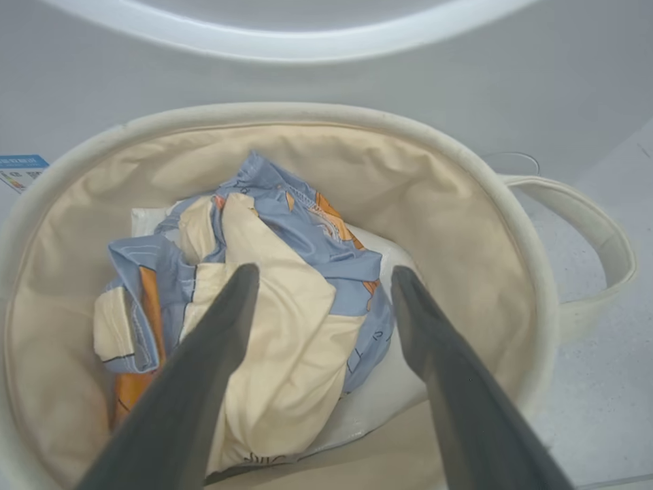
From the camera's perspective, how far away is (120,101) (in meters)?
0.24

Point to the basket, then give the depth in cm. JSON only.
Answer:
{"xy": [323, 111], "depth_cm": 24.3}

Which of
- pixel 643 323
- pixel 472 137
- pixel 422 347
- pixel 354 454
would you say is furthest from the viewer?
pixel 643 323

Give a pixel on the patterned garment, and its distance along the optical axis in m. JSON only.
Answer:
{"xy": [289, 313], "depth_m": 0.207}

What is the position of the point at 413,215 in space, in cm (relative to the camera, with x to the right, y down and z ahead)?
(7.4, -2.5, 28.8)

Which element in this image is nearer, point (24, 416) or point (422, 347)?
point (422, 347)

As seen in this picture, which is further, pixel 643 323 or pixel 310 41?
pixel 643 323

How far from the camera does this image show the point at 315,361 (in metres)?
0.21

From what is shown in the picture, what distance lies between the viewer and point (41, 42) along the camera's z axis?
0.20 metres

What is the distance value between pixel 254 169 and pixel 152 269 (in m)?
0.10

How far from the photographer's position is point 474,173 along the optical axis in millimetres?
219

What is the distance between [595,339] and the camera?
378mm

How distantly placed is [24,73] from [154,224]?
13.1 centimetres

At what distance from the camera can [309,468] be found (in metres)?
0.21

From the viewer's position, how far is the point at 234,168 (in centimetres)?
26.9

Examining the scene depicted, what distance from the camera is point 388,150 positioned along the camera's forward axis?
9.92 inches

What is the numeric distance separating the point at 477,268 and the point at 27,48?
1.052 feet

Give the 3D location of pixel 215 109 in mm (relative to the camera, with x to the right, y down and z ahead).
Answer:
(-80, -97, 241)

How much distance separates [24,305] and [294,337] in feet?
0.50
